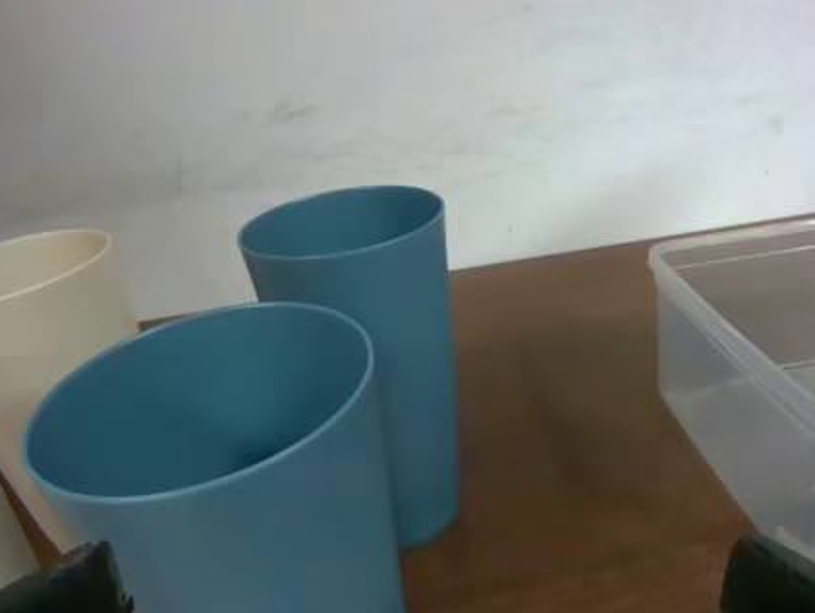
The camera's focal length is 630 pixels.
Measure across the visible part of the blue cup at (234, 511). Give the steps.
Real span: about 8.1 cm
Edge pixels: (73, 530), (388, 493)
Span in the image = sqrt((388 - 73)^2 + (530 - 493)^2) = 317 px
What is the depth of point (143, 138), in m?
0.552
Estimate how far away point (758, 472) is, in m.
0.306
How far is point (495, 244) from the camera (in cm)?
63.8
